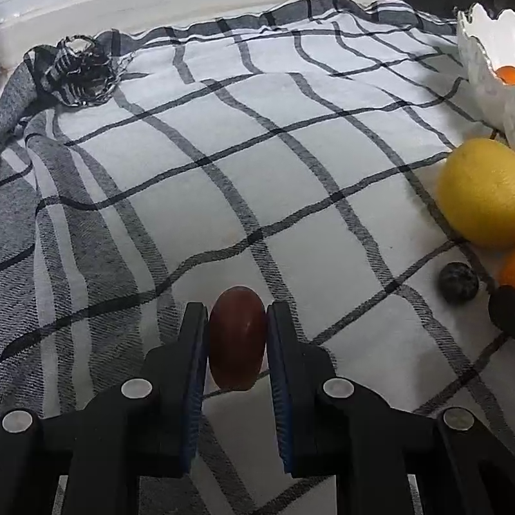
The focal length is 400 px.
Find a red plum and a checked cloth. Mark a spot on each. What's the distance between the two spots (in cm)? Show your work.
Red plum: at (237, 338), depth ≈ 10.9 cm
Checked cloth: at (176, 176), depth ≈ 21.9 cm
Offset in the image plane ≈ 6.5 cm
Depth offset = 21.9 - 10.9 = 11.0 cm
Straight-line distance = √(offset in the image plane² + depth offset²) = √(6.5² + 11.0²) = 12.8 cm
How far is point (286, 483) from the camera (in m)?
0.12
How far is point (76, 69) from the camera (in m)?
0.25
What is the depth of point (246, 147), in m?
0.24
